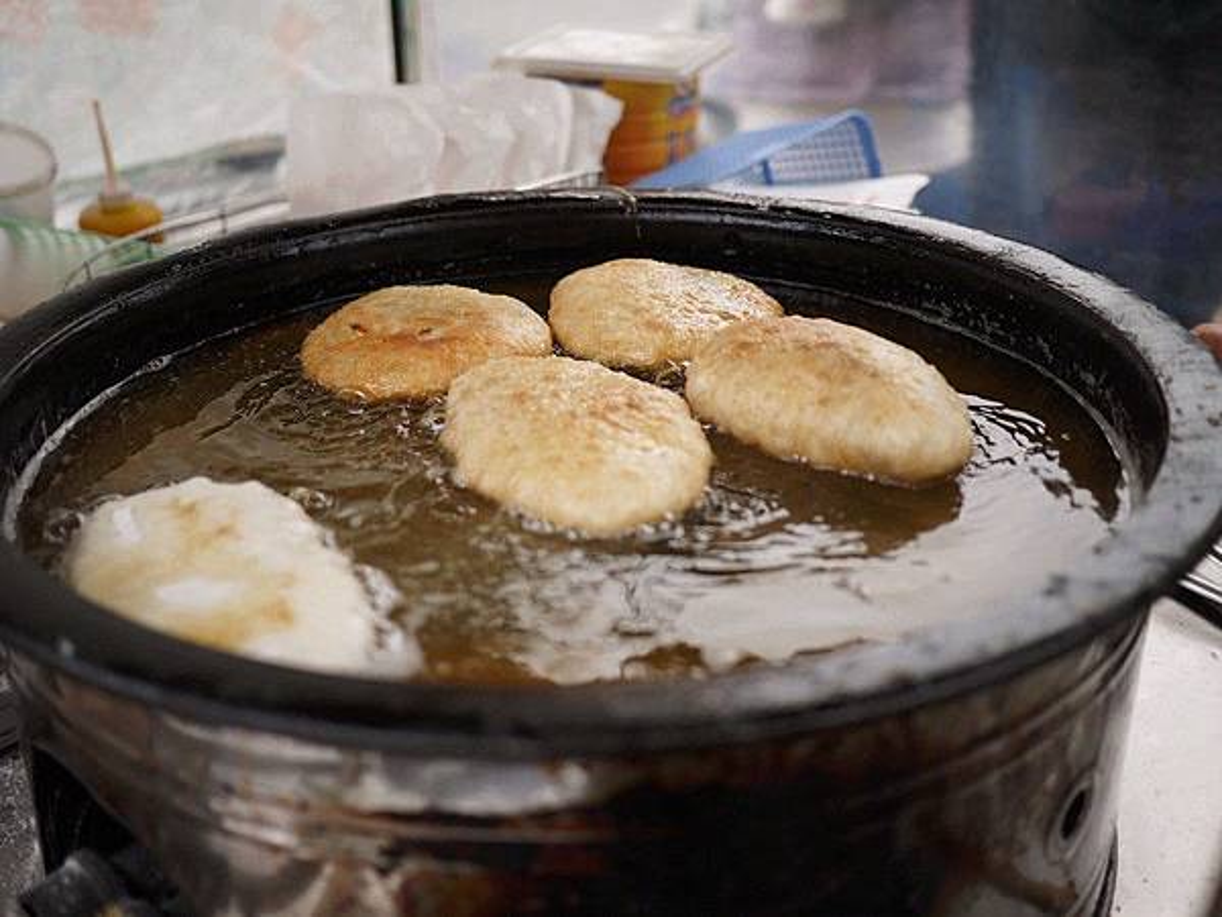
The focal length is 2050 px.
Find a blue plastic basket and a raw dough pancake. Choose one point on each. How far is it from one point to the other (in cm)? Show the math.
Blue plastic basket: pixel (781, 155), depth ≈ 134.0 cm
Raw dough pancake: pixel (233, 575), depth ≈ 70.5 cm
Offset in the image plane ≈ 33.9 cm
Depth offset = 134.0 − 70.5 = 63.5 cm
Straight-line distance = √(offset in the image plane² + depth offset²) = √(33.9² + 63.5²) = 72.0 cm
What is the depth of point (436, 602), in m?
0.712
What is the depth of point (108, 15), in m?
1.254
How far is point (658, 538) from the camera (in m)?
0.738
